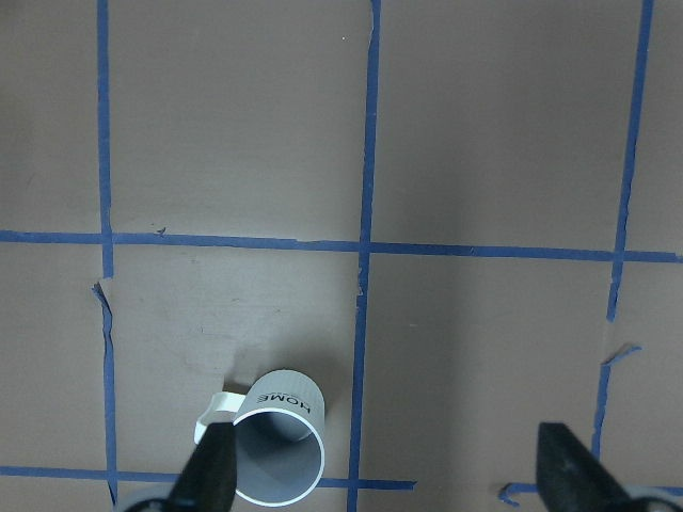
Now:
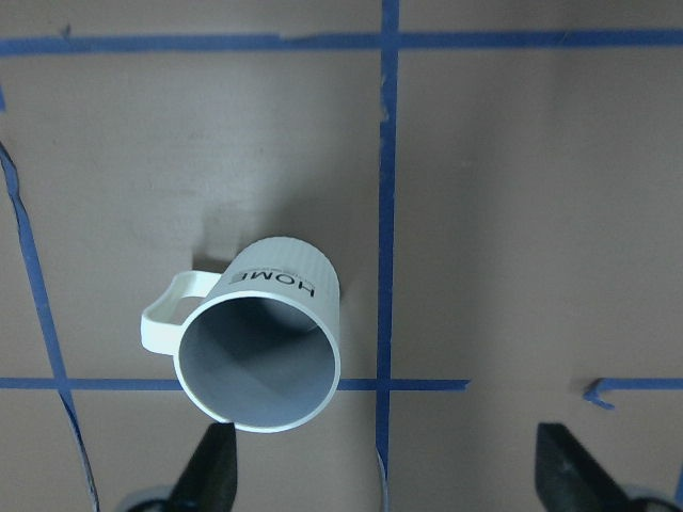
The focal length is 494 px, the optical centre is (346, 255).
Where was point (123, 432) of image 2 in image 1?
out of view
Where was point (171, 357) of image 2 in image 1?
hidden
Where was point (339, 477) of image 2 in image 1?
out of view
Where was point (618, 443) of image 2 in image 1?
out of view
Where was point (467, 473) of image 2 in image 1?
out of view
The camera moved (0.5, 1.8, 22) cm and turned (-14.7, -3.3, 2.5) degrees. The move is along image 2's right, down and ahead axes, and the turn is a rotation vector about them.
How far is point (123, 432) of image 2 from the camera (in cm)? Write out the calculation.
Match in image 1: out of view, so can't triangulate
Estimated depth ≈ 35.4 cm
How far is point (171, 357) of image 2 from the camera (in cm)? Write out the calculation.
Match in image 1: hidden, so can't triangulate
Estimated depth ≈ 33.5 cm
